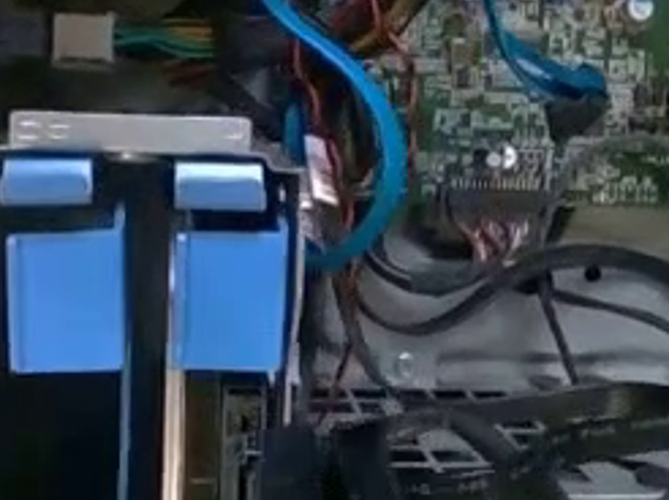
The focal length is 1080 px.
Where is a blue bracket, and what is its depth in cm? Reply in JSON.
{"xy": [229, 273], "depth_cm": 19.7}
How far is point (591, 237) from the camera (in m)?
0.352
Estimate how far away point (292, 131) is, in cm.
27.8
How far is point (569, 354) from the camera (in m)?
0.348
